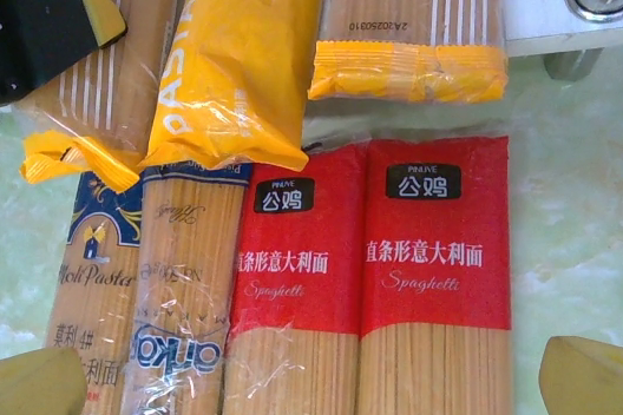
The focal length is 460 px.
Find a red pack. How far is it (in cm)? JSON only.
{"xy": [437, 210], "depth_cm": 24.3}
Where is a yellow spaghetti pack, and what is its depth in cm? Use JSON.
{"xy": [233, 96], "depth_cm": 20.6}
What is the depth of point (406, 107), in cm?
29.6
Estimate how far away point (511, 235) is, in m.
0.256
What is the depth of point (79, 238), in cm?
30.6
